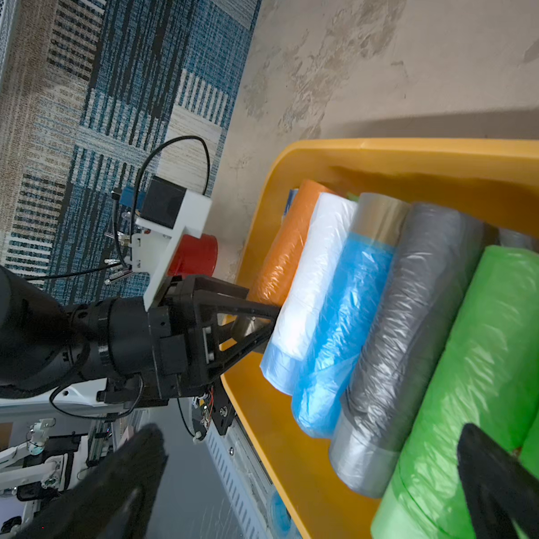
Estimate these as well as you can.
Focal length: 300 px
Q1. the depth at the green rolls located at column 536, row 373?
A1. 11.9 cm

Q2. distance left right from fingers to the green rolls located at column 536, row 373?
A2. right by 9.0 cm

